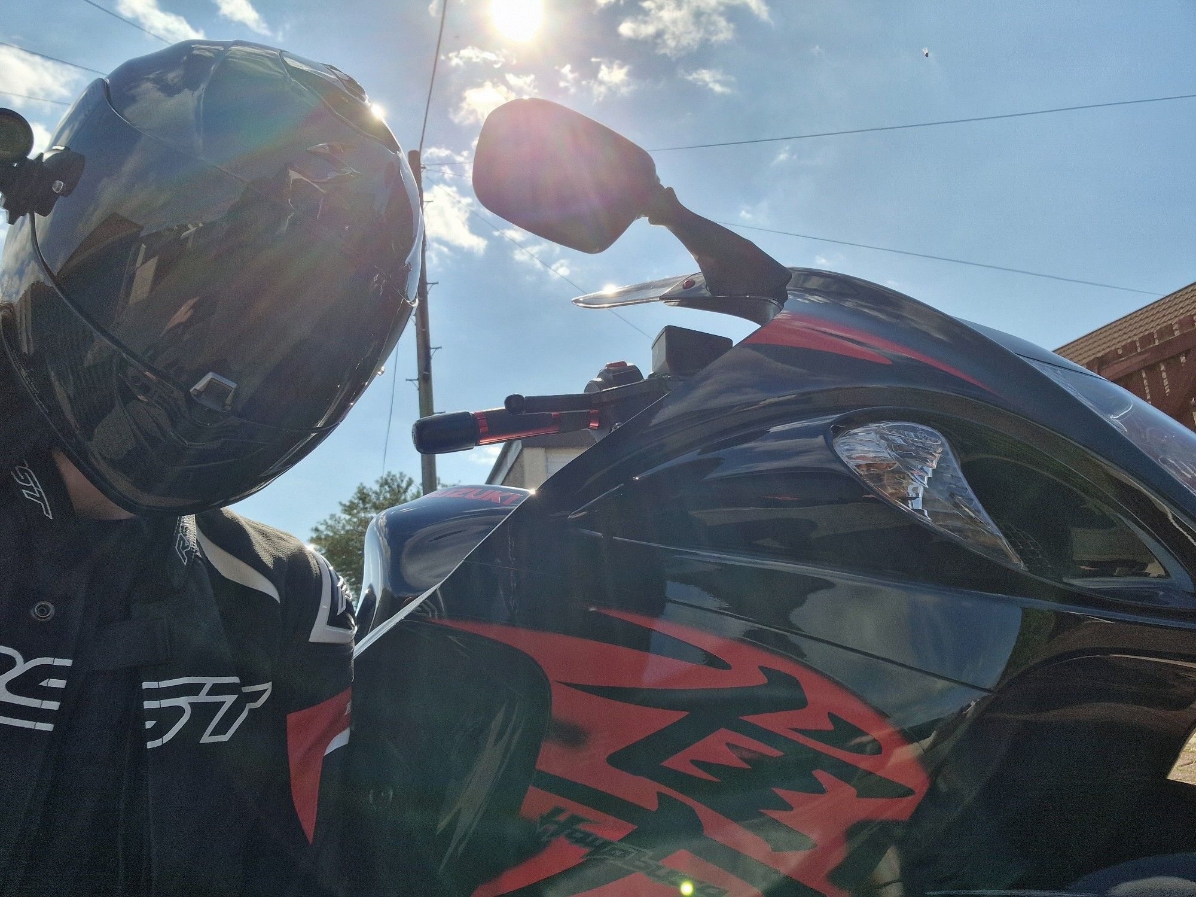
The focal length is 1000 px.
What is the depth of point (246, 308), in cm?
73.0
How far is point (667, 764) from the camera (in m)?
0.57
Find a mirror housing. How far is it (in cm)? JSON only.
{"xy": [600, 192], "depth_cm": 70.1}
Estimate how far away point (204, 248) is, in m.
0.72
